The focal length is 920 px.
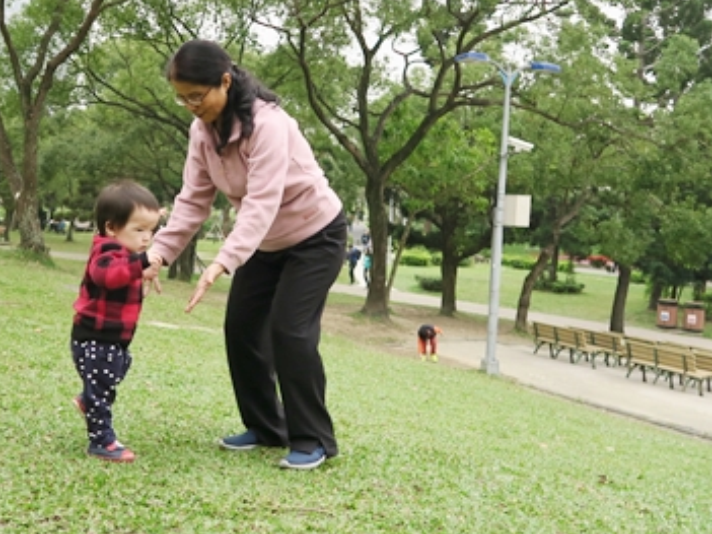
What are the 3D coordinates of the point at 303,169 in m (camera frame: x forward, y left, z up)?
(3.71, 0.22, 0.39)

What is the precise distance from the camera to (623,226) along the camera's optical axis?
83.3 ft

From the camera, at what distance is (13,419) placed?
4.25 meters

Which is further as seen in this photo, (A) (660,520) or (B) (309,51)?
(B) (309,51)

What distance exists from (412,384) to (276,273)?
569 centimetres

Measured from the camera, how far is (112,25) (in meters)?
20.9

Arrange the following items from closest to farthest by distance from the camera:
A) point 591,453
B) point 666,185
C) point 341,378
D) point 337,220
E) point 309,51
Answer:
1. point 337,220
2. point 591,453
3. point 341,378
4. point 309,51
5. point 666,185

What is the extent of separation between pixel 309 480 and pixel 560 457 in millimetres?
2502

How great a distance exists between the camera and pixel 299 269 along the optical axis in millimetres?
3721

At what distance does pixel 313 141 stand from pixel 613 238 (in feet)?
27.4

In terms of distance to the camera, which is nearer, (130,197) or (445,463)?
(130,197)

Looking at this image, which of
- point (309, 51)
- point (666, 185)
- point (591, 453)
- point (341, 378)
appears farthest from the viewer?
point (666, 185)

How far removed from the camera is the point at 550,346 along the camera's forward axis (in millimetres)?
21388

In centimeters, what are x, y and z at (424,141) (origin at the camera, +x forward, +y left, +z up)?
(2265, -165, 306)

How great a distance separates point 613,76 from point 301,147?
20.4m

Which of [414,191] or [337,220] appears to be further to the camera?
[414,191]

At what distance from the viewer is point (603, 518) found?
158 inches

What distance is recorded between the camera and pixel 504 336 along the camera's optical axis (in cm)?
2511

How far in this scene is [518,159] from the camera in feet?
78.6

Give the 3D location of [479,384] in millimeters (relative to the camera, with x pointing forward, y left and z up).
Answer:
(11592, -1507, -1453)

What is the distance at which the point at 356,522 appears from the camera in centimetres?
327

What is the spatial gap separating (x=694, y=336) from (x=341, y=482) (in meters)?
31.1

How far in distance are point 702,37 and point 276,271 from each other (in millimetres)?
31673
